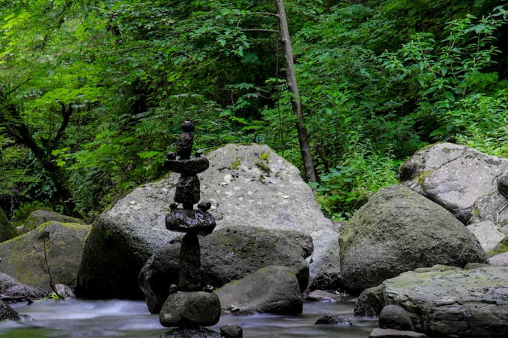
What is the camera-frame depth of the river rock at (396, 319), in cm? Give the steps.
Opposite edges: (378, 320), (412, 320)
Physical size across the line of sight ≈ 20.3 cm
Size in the image = 412 - 378 = 34 px
Focal length ≈ 670 px
Depth = focal length * physical size / size in the image = 670 * 20.3 / 34 = 400.0 cm
